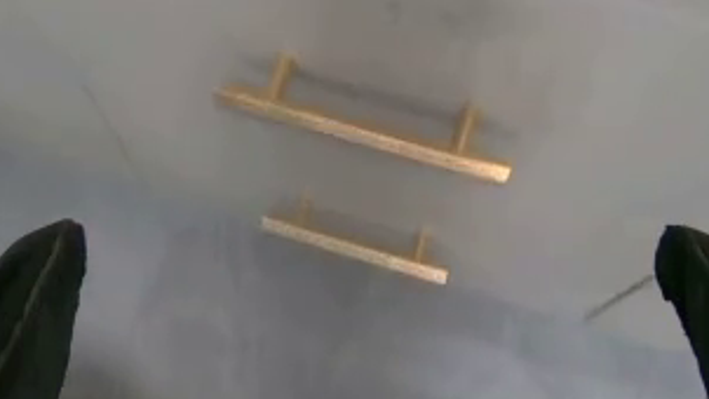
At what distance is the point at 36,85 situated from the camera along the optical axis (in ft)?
1.770

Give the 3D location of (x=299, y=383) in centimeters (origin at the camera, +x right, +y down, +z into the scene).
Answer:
(-5.7, 19.0, 78.0)

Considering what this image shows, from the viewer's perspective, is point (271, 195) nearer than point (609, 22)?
No

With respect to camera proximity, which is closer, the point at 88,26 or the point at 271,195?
the point at 88,26

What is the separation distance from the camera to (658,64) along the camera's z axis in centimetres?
31.9

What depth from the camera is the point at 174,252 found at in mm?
815

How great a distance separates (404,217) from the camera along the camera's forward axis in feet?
1.821

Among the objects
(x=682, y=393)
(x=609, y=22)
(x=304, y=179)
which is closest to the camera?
(x=609, y=22)

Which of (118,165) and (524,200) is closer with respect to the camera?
(524,200)

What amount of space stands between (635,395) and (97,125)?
22.64 inches

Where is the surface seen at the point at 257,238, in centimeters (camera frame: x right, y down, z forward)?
(-10.5, 4.2, 81.9)

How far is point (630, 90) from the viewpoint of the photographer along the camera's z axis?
0.341 metres

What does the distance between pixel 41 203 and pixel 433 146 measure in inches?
22.58

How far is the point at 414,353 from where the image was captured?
0.785 m

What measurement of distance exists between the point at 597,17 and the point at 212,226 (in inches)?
22.97

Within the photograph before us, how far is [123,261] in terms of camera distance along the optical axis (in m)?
0.814

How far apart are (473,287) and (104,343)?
0.395 m

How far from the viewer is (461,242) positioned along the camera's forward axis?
1.882 feet

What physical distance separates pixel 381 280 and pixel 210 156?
30.1 cm

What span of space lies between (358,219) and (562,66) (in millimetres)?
274

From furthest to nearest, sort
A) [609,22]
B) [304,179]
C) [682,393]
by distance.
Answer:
[682,393]
[304,179]
[609,22]

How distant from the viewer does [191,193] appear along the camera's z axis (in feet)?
2.173

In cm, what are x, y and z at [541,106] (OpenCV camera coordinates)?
(8.8, -4.3, 37.3)
